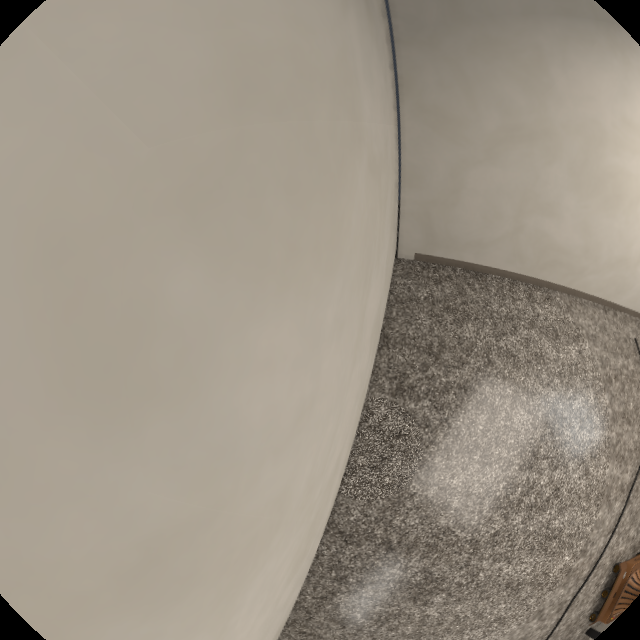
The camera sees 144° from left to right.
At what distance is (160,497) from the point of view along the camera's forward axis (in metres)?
0.10

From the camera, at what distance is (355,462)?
116.5 cm

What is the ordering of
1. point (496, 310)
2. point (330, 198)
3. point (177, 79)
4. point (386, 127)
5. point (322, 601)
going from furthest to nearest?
point (496, 310)
point (322, 601)
point (386, 127)
point (330, 198)
point (177, 79)

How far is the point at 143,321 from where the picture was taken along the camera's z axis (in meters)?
0.09

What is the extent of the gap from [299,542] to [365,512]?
743 mm

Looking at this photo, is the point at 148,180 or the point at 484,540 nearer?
the point at 148,180

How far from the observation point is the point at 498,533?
76.8 cm

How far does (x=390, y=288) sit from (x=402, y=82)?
48.83 inches

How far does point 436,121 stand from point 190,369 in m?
1.33

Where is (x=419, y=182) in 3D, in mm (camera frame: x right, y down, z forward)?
(542, -749, 1171)

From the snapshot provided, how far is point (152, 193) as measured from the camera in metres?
0.08

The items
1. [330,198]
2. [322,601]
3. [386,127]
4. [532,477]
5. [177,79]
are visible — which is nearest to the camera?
[177,79]

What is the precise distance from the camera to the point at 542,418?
100.9 centimetres

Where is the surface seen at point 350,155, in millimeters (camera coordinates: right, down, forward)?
(45, -240, 316)

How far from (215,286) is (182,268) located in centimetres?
2.6

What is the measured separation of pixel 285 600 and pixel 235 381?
3.311 ft

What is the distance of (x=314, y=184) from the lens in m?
0.22

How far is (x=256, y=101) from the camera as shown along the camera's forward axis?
0.370ft

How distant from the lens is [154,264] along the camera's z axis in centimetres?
8.7

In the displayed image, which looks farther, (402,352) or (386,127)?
(402,352)

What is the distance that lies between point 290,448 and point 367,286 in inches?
18.44

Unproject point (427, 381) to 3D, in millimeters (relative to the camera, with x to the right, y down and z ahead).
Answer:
(598, 342, 1299)

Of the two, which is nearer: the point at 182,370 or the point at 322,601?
the point at 182,370
